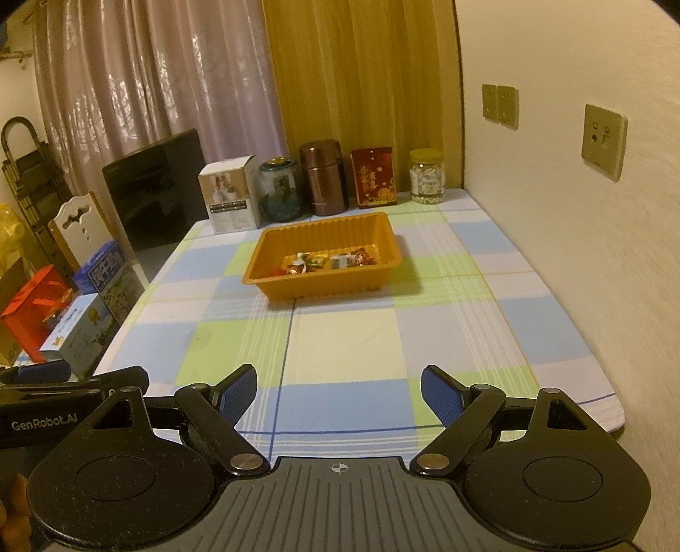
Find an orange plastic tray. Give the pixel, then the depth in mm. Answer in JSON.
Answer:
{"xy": [327, 286], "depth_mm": 547}

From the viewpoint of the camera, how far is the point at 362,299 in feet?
1.793

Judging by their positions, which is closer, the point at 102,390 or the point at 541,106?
the point at 102,390

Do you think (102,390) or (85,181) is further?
(85,181)

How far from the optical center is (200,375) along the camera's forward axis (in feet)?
1.468

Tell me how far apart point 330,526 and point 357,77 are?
0.895 meters

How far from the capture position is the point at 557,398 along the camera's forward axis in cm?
7.4

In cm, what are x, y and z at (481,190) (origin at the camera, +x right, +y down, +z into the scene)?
(37.9, -27.5, 76.1)

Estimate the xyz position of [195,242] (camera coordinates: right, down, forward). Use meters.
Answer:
(-0.404, -0.142, 0.825)

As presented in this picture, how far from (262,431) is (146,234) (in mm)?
1011

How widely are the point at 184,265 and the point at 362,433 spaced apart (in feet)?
2.015

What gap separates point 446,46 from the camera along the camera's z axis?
628 millimetres

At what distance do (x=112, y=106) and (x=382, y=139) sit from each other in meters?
1.686

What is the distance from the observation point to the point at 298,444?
34.4 centimetres

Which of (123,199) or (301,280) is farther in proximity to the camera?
(123,199)

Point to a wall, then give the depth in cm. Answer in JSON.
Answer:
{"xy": [573, 212], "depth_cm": 38.9}

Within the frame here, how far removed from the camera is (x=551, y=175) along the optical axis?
43.1 cm

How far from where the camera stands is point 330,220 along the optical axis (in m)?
0.668

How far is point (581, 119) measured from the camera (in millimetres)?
305
